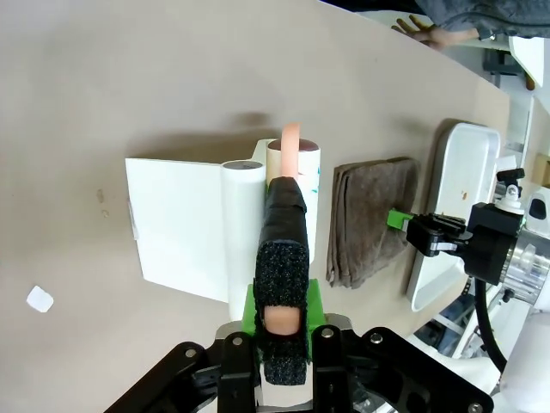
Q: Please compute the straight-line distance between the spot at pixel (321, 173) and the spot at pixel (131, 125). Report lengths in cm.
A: 19.7 cm.
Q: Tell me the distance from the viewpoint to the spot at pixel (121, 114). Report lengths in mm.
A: 192 mm.
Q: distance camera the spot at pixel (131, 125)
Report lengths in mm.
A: 199 mm.
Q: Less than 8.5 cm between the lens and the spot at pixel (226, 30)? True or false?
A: False.
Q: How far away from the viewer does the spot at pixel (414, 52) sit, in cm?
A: 34.6 cm.
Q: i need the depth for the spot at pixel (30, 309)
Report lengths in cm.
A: 19.0 cm.
